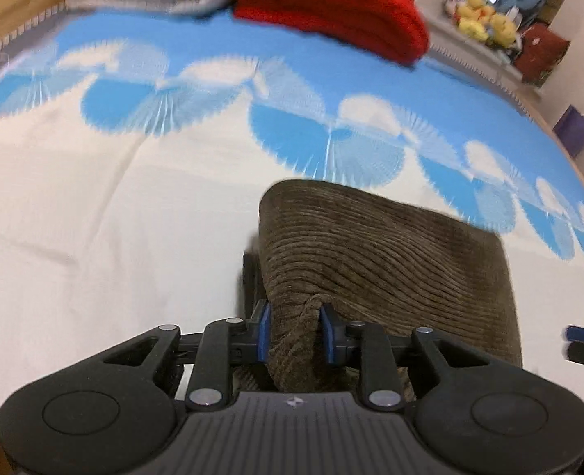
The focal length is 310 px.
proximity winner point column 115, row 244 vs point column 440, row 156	point column 115, row 244
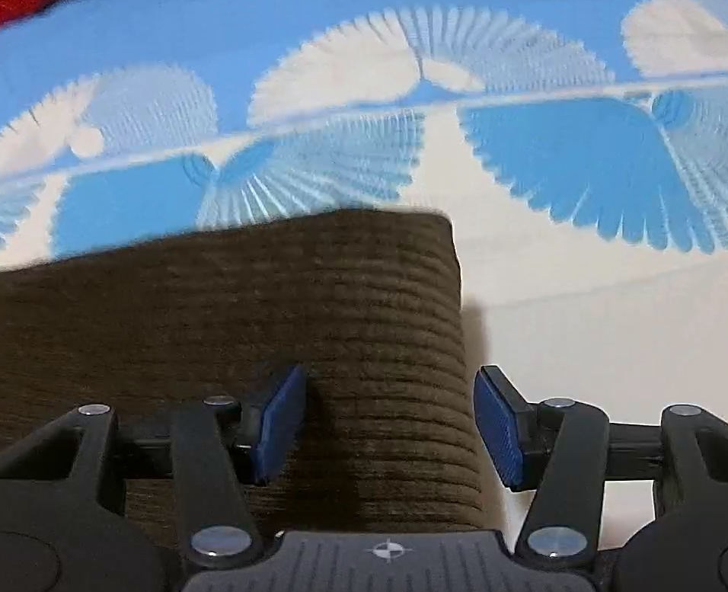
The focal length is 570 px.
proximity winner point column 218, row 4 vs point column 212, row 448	point column 212, row 448
